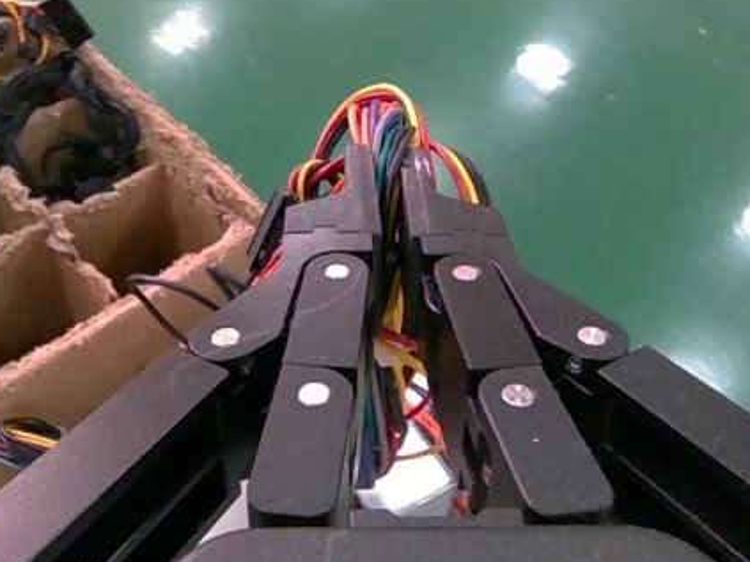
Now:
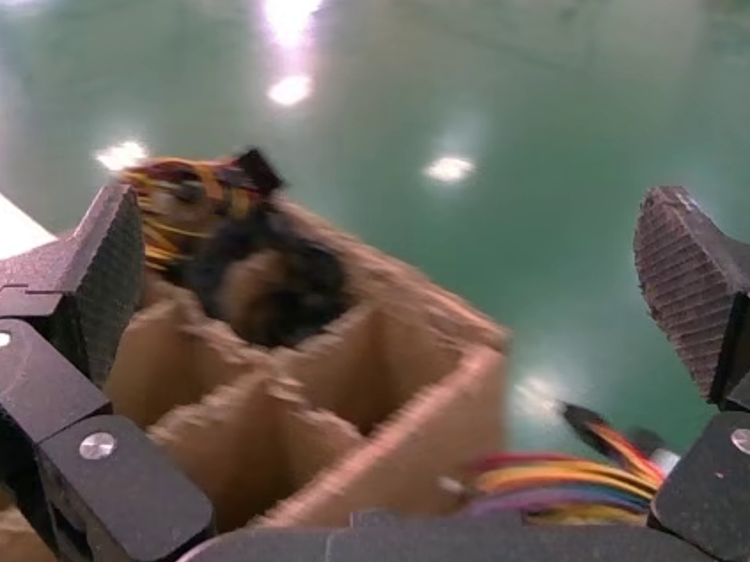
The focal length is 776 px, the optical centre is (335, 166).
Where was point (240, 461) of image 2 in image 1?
[17, 295]
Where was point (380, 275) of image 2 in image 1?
[168, 139]
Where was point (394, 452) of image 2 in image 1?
[138, 313]
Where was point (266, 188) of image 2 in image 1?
[73, 37]
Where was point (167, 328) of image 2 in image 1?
out of view
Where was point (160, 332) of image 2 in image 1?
out of view
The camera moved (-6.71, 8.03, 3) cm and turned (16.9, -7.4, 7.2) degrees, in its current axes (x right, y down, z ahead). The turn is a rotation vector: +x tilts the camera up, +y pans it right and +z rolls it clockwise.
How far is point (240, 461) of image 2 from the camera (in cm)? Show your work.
In image 1: (17, 295)
Lens distortion: small
Corrected for the turn = (17, 295) rotated by (-16.9, 7.4, -7.2) degrees = (137, 575)
Disparity in y = 575 - 461 = 114 px
Pixels from centre = 575 - 166 = 409 px
Depth = (focal length * move down - pixels from centre * move ahead) / disparity = (776 * 8.03 - 409 * 3) / 114 = (6231.28 - 1227) / 114 = 5004.28 / 114 = 43.9 cm
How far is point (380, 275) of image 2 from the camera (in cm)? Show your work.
In image 1: (168, 139)
Lens distortion: small
Corrected for the turn = (168, 139) rotated by (-16.9, 7.4, -7.2) degrees = (279, 386)
Disparity in y = 386 - 275 = 111 px
Pixels from centre = 386 - 166 = 220 px
Depth = (focal length * move down - pixels from centre * move ahead) / disparity = (776 * 8.03 - 220 * 3) / 111 = (6231.28 - 660) / 111 = 5571.28 / 111 = 50.2 cm
